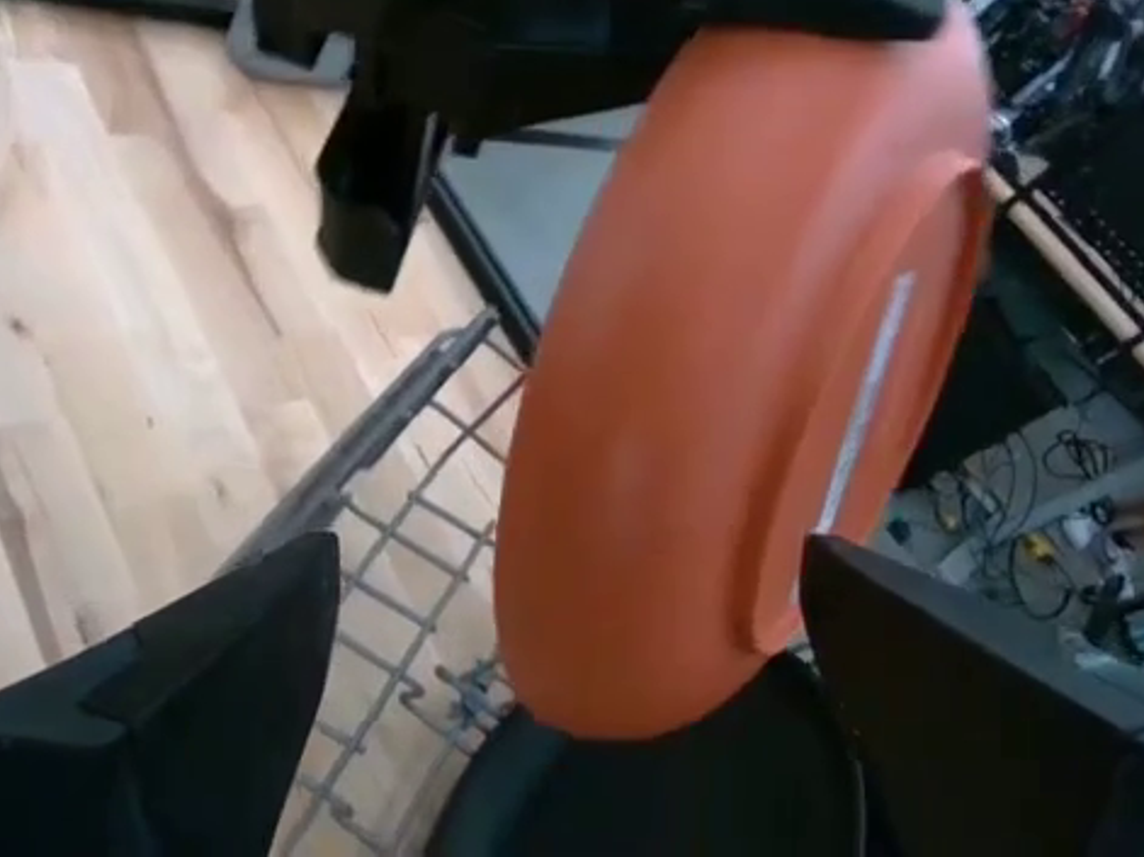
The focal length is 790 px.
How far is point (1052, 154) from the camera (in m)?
1.957
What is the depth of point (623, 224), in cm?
12.4
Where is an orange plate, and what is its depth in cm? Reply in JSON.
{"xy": [773, 265], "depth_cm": 12.3}
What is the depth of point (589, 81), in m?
0.134
